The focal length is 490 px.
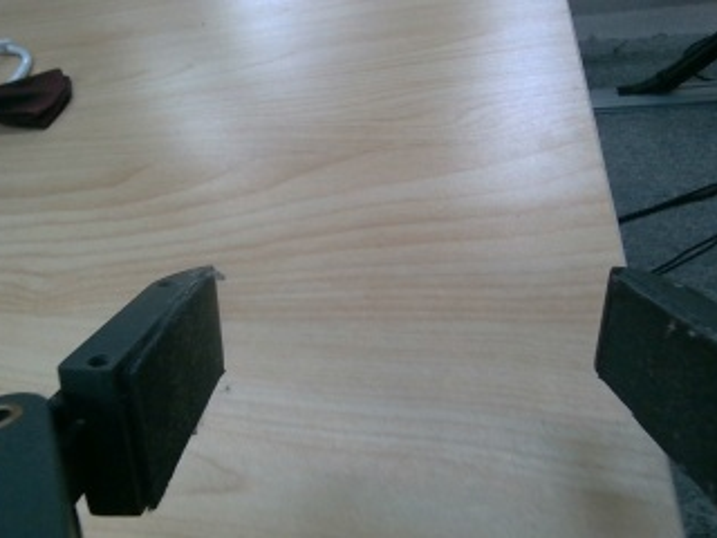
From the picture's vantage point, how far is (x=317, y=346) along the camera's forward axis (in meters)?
0.149

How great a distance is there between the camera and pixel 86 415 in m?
0.065

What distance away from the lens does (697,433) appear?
0.068 meters

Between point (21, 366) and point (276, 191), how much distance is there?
0.110 m

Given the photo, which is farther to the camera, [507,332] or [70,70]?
[70,70]

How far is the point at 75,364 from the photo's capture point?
6.5cm

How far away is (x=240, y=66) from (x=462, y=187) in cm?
17.2

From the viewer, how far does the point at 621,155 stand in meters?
1.081

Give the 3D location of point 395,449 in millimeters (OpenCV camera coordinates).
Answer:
(10, 46, 125)

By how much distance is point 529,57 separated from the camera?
0.224 metres

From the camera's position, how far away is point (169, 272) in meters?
0.183

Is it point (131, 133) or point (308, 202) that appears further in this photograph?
point (131, 133)

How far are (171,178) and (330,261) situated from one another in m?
0.100

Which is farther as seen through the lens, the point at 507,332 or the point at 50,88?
the point at 50,88

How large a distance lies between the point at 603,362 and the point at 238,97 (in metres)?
0.228

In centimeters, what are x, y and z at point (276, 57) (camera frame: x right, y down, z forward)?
(-4.7, -12.1, 27.9)

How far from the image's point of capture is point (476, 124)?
20.1 cm

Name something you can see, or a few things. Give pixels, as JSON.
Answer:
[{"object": "bow tie", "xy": [7, 99]}]
